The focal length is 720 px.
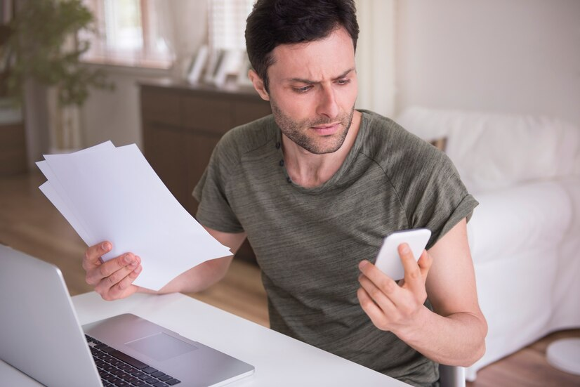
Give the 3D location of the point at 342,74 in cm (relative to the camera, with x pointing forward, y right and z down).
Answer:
(128, 9, -21)

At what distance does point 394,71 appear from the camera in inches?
142

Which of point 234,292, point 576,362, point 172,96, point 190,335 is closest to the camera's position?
point 190,335

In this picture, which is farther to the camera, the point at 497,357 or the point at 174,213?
the point at 497,357

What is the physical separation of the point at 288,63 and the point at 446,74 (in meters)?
2.28

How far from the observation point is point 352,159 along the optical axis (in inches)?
53.8

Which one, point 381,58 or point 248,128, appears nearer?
point 248,128

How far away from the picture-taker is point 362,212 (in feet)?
4.38

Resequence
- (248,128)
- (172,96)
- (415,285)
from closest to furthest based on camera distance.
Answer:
(415,285) → (248,128) → (172,96)

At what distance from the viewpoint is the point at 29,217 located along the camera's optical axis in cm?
502

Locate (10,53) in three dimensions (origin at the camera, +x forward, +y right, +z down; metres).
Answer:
(6.20, -2.41, -1.21)

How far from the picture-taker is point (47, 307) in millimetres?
921

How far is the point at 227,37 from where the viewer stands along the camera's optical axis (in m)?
4.67

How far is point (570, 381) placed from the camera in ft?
8.12

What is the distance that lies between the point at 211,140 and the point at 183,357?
9.78 feet

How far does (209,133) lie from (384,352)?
2.78 meters

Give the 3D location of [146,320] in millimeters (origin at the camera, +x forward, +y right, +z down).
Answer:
(1255, -251, 222)

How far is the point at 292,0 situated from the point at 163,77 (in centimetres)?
417

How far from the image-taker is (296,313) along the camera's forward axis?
1432 mm

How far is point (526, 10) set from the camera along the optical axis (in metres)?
3.07

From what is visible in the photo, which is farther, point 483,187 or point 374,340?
point 483,187

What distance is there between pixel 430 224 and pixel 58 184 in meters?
0.61

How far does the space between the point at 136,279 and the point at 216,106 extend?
2733 mm
